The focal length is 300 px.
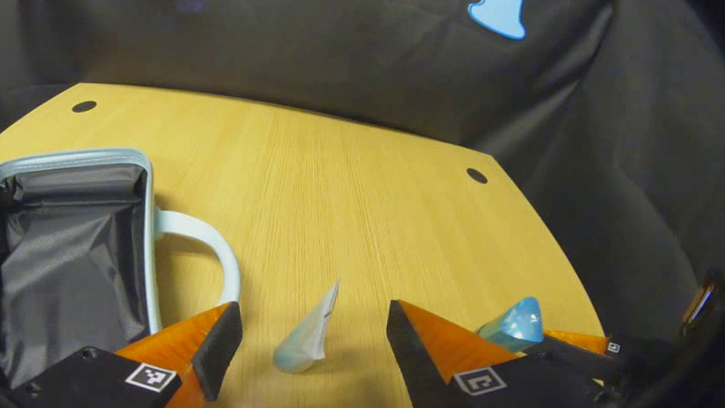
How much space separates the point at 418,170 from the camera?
50.8cm

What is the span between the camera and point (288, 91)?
52.1 cm

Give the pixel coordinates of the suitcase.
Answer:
[71, 266]

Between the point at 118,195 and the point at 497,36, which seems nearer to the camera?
the point at 118,195

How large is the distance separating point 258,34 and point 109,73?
1.238ft

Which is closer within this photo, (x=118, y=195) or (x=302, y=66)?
(x=118, y=195)

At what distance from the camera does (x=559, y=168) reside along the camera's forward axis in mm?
597

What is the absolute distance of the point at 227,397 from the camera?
15.0cm

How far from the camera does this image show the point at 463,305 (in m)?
0.297

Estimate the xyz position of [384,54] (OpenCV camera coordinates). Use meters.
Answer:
(0.052, -0.320, 0.487)

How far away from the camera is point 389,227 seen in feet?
1.192

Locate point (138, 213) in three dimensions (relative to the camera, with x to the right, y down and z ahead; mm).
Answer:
(-218, 13, 224)

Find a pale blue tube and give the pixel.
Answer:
(307,339)

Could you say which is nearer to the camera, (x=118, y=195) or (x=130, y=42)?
(x=118, y=195)

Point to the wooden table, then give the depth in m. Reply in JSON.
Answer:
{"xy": [330, 194], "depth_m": 0.380}

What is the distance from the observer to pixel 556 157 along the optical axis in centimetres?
61.8

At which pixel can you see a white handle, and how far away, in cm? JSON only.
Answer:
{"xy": [216, 248], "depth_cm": 21.0}

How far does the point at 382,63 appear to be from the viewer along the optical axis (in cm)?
49.9

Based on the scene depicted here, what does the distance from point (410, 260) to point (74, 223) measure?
1.221ft

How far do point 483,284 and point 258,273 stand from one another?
0.266m

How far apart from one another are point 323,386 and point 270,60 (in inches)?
22.25
